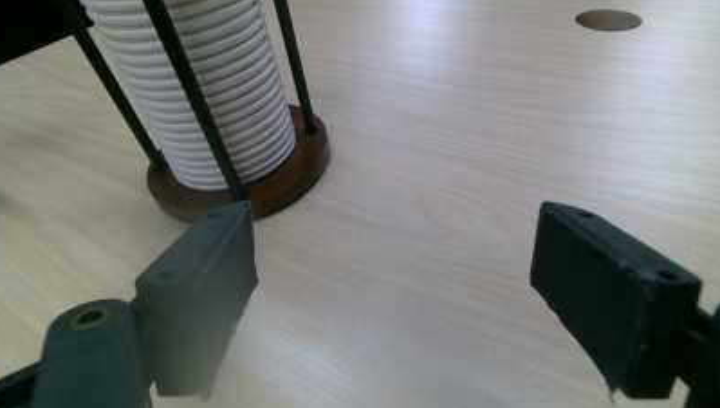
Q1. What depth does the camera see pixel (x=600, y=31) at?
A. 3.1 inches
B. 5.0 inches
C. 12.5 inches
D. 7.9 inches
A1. C

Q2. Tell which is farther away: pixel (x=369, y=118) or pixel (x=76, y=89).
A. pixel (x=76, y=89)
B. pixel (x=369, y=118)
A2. A

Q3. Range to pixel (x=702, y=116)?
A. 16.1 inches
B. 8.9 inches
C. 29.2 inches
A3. B

